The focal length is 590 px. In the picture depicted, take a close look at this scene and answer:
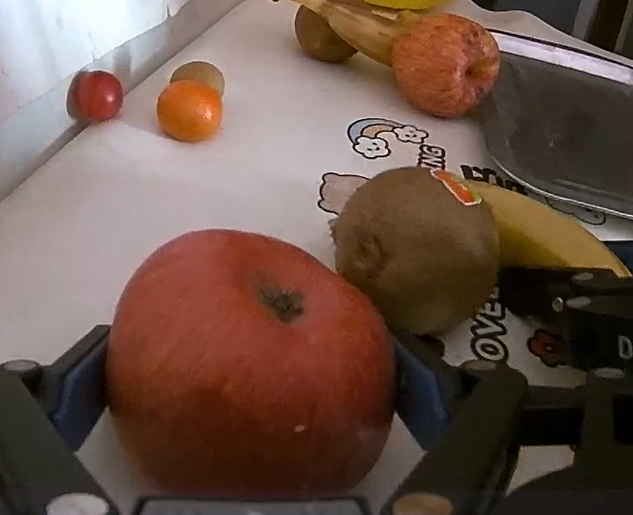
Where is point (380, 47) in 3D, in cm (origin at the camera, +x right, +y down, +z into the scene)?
(4.2, -13.0, 35.0)

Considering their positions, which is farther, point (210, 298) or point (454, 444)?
point (210, 298)

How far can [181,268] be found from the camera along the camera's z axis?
123 millimetres

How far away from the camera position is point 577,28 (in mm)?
2285

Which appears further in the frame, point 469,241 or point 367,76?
point 367,76

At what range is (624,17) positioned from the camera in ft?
6.956

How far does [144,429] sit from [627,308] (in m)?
0.119

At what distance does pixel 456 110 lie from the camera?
34.0 centimetres

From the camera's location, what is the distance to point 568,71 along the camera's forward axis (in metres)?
0.494

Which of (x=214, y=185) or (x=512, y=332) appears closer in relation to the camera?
(x=512, y=332)

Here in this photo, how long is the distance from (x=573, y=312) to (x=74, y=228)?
0.176 m

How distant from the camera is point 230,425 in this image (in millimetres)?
107

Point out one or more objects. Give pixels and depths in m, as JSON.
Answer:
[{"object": "red apple", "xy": [249, 360], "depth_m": 0.110}, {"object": "table", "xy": [102, 201], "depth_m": 0.229}]

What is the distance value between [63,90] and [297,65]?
17.5 centimetres

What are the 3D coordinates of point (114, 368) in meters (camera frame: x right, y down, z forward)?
(-0.041, 0.024, 0.115)

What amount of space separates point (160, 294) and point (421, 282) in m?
0.086

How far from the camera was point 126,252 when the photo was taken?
208mm

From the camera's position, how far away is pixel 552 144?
1.173ft
